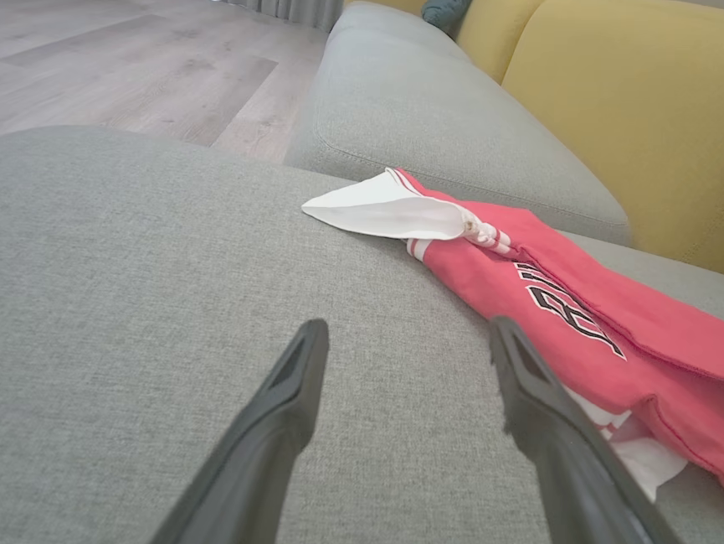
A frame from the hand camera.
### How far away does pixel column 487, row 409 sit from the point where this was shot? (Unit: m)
about 0.193 m

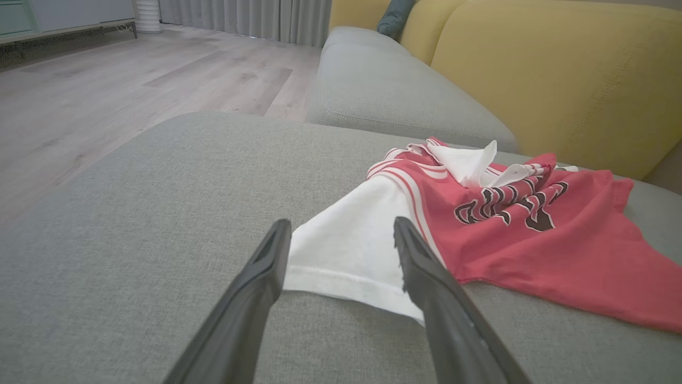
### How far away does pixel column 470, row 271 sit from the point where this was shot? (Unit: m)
about 0.206 m

